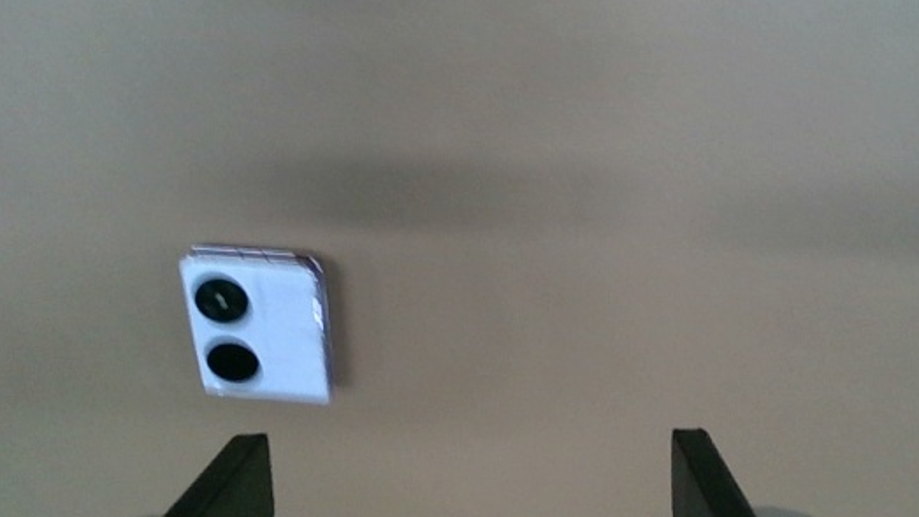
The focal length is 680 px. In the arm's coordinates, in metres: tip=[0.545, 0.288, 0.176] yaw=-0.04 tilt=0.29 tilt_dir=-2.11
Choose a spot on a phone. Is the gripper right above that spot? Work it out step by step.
Phone: pixel (257, 322)
Where the gripper would land: (542, 184)
Error right in the picture ≈ -0.147 m
Error up in the picture ≈ -0.073 m
Picture right, in the arm's axes = (cos(yaw), sin(yaw)) = (cos(-0.04), sin(-0.04)) = (0.999, -0.040)
Picture up, in the arm's axes = (-sin(yaw), cos(yaw)) = (0.040, 0.999)
Move = error right × picture right + error up × picture up = -0.147 × (0.999, -0.040) + (-0.073) × (0.040, 0.999) = (-0.150, -0.067) m
Goal = tip + move = (0.545, 0.288) + (-0.150, -0.067) = (0.395, 0.221) m
Distance to move = √((-0.150)² + (-0.067)²) = 0.164 m
Lined up (within 0.02 m)? 0.164 ≥ 0.02, so no
